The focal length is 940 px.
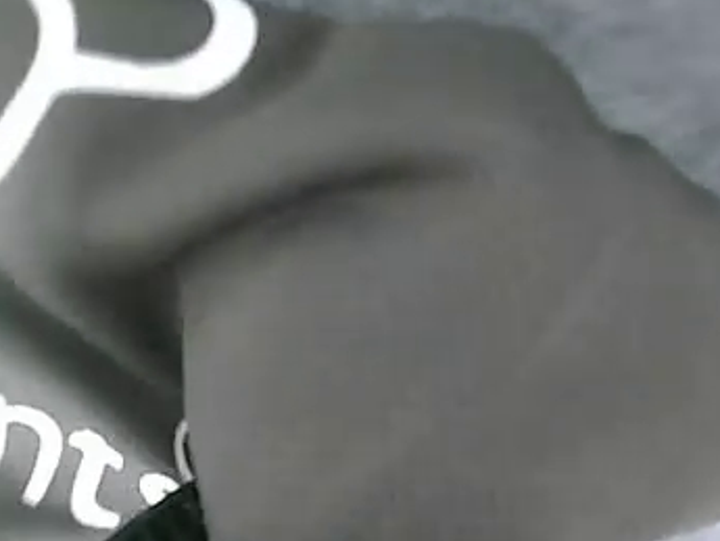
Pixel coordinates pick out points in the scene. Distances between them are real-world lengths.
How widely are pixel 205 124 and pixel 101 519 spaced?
6.8cm

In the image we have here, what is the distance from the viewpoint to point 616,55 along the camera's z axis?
12.0 cm

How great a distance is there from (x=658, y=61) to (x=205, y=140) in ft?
0.188

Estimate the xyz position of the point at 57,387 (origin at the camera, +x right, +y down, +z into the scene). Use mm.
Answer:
(-43, 16, 132)

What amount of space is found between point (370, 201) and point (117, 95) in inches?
1.27

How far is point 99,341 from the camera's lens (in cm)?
13.0

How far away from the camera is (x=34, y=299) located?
128 mm

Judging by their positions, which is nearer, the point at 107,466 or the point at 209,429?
the point at 209,429

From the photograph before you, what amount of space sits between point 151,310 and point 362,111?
3.9 cm

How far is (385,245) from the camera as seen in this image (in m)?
0.110

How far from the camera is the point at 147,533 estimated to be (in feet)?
0.370

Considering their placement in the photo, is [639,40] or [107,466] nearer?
[639,40]

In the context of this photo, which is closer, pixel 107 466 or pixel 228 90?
pixel 228 90

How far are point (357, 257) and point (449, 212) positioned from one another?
0.039 feet

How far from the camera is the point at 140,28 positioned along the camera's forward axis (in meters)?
0.112

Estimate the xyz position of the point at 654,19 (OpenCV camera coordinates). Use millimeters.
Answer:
(36, -30, 118)

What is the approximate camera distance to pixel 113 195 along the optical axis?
0.117 metres

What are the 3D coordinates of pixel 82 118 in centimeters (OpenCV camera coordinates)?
(-3.3, -1.8, 11.5)

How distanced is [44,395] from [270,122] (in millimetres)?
54

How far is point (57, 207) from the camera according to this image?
0.119m

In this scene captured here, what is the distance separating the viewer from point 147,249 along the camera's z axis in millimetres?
119
